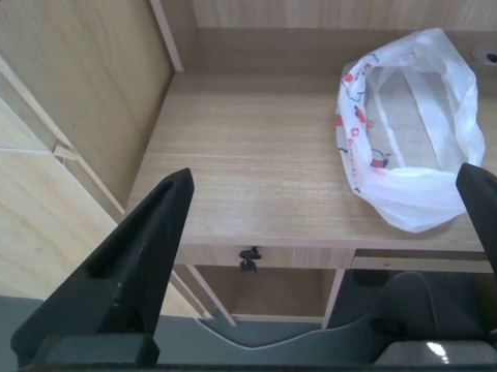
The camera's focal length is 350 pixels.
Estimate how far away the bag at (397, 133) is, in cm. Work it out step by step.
Physical size ≈ 19.5 cm
Opposite edges: (336, 141), (477, 123)
Size in the image = √((477 - 336)² + (141 - 123)²) = 142 px
Distance from the camera = focal length · physical size / size in the image = 350 · 19.5 / 142 = 48.1 cm
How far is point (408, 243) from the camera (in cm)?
43.5
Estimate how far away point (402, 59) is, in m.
0.569
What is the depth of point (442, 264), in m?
0.533
